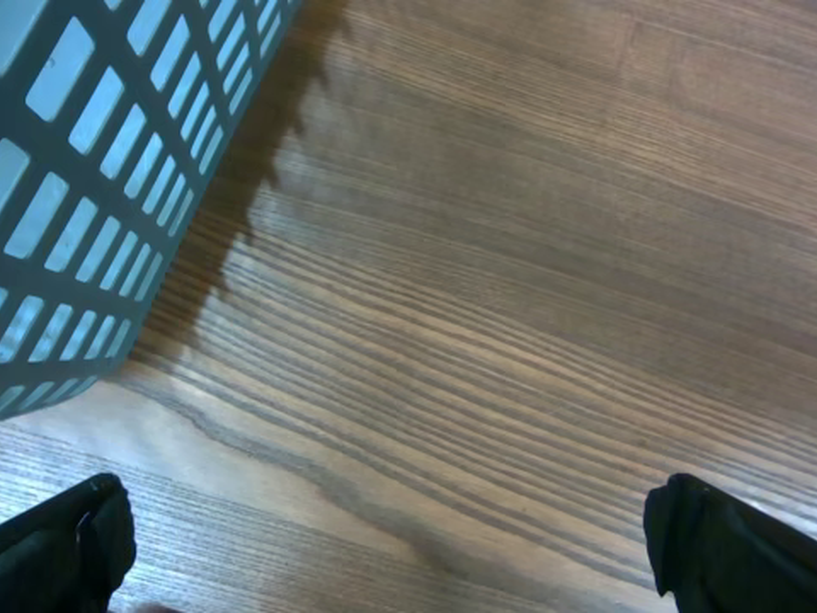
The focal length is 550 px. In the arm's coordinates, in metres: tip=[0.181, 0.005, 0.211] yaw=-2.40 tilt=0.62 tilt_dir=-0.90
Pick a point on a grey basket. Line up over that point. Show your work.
Grey basket: pixel (46, 109)
Spot straight below the gripper: (376, 428)
Gap right in the picture: about -0.093 m
Gap up in the picture: about 0.094 m
Picture right, in the arm's axes = (cos(yaw), sin(yaw)) = (cos(-2.40), sin(-2.40)) = (-0.737, -0.675)
Picture up, in the arm's axes = (-sin(yaw), cos(yaw)) = (0.675, -0.737)
Move = gap right * picture right + gap up * picture up = -0.093 * (-0.737, -0.675) + 0.094 * (0.675, -0.737) = (0.132, -0.007) m
Goal = tip + move = (0.181, 0.005) + (0.132, -0.007) = (0.313, -0.002) m
Length of the move = sqrt(0.132^2 + (-0.007)^2) = 0.132 m
Lined up already (within 0.02 m)? 0.132 >= 0.02, so no
